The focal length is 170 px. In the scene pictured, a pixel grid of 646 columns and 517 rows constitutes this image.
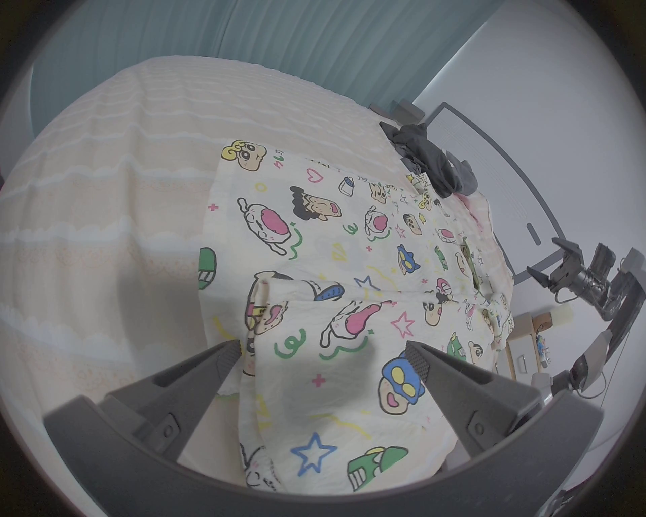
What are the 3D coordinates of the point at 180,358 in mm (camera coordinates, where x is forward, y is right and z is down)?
(70, -76, 54)

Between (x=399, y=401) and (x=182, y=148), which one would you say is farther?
(x=182, y=148)

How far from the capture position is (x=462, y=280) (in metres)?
0.253

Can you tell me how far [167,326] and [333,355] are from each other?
0.102 metres

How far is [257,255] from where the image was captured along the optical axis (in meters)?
0.124

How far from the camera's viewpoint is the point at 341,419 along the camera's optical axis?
0.081 metres

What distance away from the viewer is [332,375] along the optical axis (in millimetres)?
96

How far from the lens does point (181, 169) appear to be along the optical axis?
0.126 m

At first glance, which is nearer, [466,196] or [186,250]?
[186,250]

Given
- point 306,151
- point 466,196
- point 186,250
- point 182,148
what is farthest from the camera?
point 466,196

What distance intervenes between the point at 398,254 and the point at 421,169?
0.520 m

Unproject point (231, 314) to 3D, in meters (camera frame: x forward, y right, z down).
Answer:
(0.090, -0.052, 0.032)

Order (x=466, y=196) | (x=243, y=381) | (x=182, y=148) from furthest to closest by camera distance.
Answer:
(x=466, y=196)
(x=182, y=148)
(x=243, y=381)

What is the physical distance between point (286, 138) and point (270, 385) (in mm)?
300

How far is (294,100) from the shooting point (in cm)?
37.6

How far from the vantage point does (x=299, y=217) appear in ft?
0.537

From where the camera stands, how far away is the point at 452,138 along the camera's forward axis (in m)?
1.008

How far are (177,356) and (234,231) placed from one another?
92mm

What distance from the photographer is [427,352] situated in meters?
0.070

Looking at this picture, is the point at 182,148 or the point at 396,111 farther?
the point at 396,111

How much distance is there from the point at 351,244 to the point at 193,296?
14.6 centimetres

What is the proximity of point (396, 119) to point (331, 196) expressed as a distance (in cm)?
181.5

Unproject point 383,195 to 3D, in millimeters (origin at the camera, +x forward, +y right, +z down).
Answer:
(270, 100, -104)
